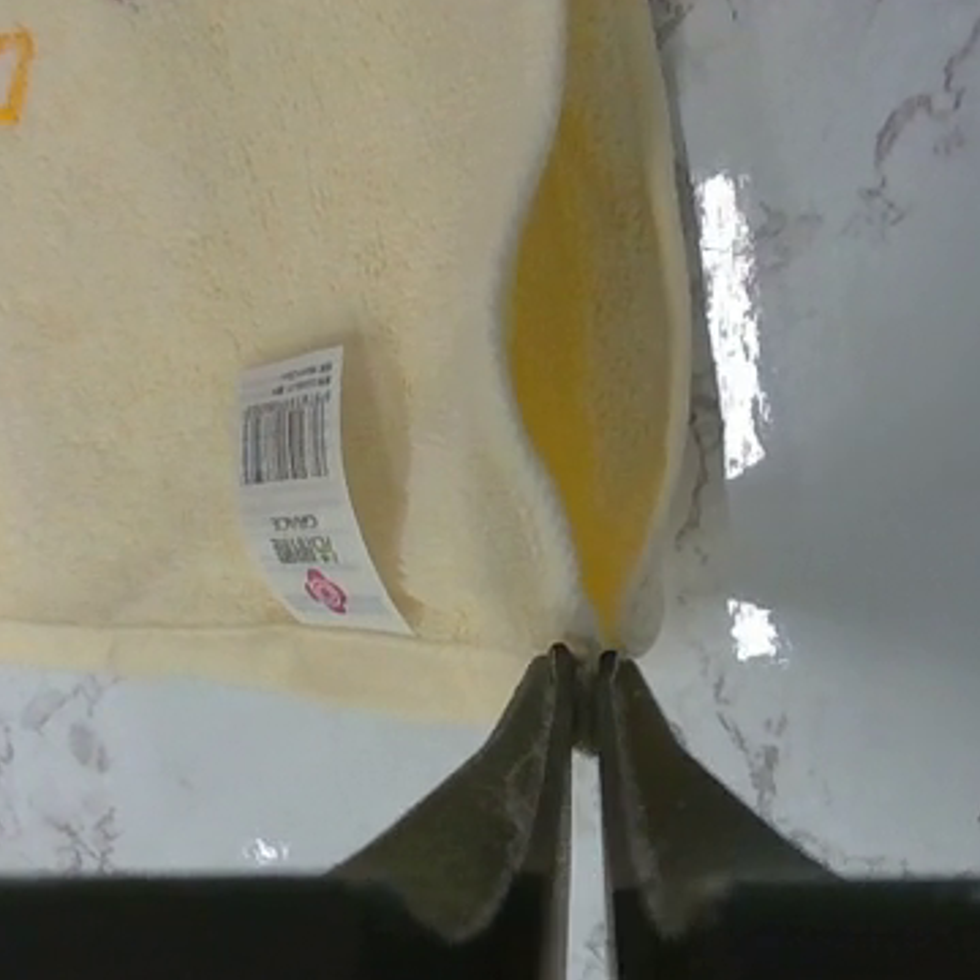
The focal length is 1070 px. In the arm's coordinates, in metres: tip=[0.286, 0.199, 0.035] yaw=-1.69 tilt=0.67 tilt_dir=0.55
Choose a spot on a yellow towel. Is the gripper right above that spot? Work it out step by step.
Yellow towel: pixel (93, 151)
Spot straight below the gripper: (644, 626)
Gap right in the picture ≈ -0.098 m
Gap up in the picture ≈ 0.071 m
Picture right, in the arm's axes = (cos(yaw), sin(yaw)) = (cos(-1.69), sin(-1.69)) = (-0.119, -0.993)
Picture up, in the arm's axes = (-sin(yaw), cos(yaw)) = (0.993, -0.119)
Move = gap right × picture right + gap up × picture up = -0.098 × (-0.119, -0.993) + 0.071 × (0.993, -0.119) = (0.082, 0.089) m
Goal = tip + move = (0.286, 0.199) + (0.082, 0.089) = (0.368, 0.288) m
Distance to move = √(0.082² + 0.089²) = 0.121 m
Lined up (within 0.02 m)? 0.121 ≥ 0.02, so no
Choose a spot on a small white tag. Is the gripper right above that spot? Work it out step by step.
Small white tag: pixel (298, 518)
Spot straight below the gripper: (644, 626)
Gap right in the picture ≈ -0.056 m
Gap up in the picture ≈ 0.014 m
Picture right, in the arm's axes = (cos(yaw), sin(yaw)) = (cos(-1.69), sin(-1.69)) = (-0.119, -0.993)
Picture up, in the arm's axes = (-sin(yaw), cos(yaw)) = (0.993, -0.119)
Move = gap right × picture right + gap up × picture up = -0.056 × (-0.119, -0.993) + 0.014 × (0.993, -0.119) = (0.021, 0.054) m
Goal = tip + move = (0.286, 0.199) + (0.021, 0.054) = (0.307, 0.253) m
Distance to move = √(0.021² + 0.054²) = 0.058 m
Lined up (within 0.02 m)? 0.058 ≥ 0.02, so no
